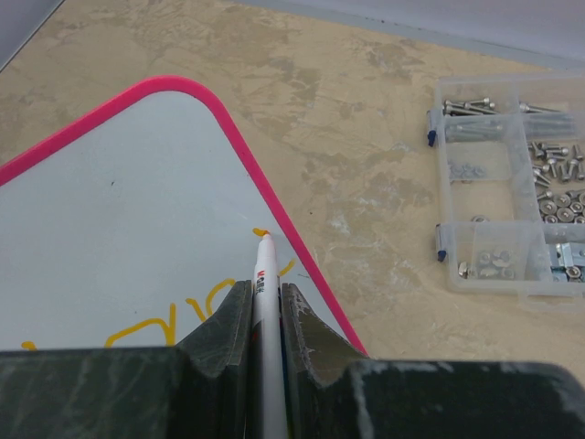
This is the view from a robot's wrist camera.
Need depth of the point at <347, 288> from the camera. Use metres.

0.348 metres

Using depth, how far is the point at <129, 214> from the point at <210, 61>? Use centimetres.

38.0 centimetres

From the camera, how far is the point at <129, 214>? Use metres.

0.163 metres

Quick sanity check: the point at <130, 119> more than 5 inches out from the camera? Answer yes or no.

Yes

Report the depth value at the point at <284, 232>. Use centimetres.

19.0 centimetres

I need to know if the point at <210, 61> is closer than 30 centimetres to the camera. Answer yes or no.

No

